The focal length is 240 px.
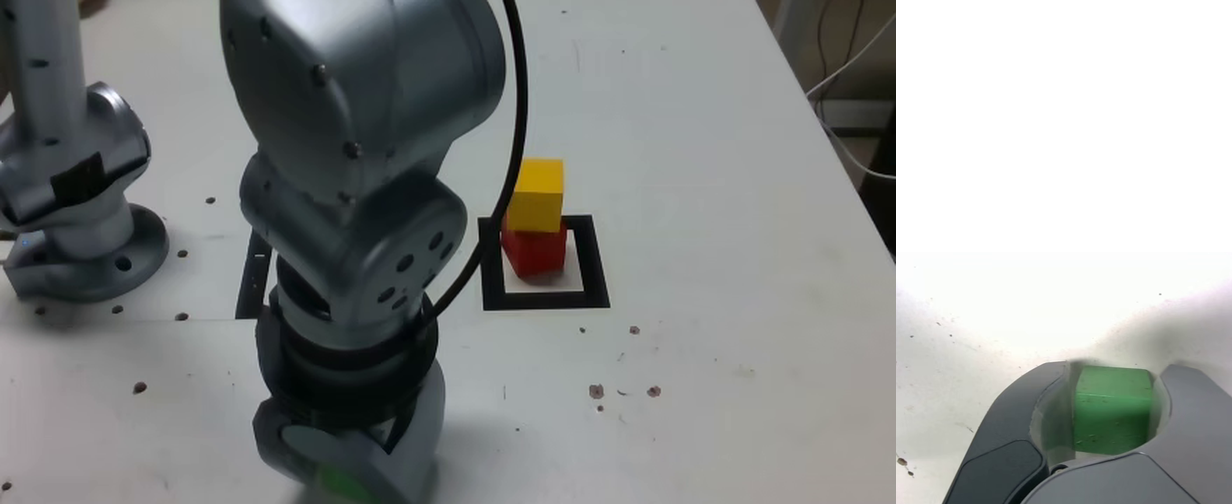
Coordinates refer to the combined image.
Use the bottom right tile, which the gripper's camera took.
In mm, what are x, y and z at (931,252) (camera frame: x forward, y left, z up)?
(151, 82, 78)

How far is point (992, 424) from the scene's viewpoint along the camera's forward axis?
84mm

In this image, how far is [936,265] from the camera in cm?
15.3

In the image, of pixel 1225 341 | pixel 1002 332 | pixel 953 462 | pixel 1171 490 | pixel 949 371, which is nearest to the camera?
pixel 1171 490

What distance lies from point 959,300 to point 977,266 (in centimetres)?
2.5

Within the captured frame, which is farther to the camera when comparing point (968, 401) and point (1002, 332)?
point (968, 401)

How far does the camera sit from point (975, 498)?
0.199ft

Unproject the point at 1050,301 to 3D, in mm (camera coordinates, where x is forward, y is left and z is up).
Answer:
(146, 8, 46)

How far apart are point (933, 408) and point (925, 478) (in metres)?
0.097

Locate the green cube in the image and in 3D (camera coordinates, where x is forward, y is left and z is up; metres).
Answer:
(1112, 411), at (0.120, -0.025, -0.017)

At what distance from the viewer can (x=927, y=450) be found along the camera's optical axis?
0.754ft

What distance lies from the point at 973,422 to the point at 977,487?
0.148 meters

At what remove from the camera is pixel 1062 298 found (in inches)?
5.67

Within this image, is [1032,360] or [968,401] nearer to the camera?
[1032,360]

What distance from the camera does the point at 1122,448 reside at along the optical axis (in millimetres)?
126

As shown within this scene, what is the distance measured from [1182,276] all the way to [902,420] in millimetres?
249

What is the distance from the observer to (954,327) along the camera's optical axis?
6.63 inches

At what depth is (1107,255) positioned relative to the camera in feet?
0.426
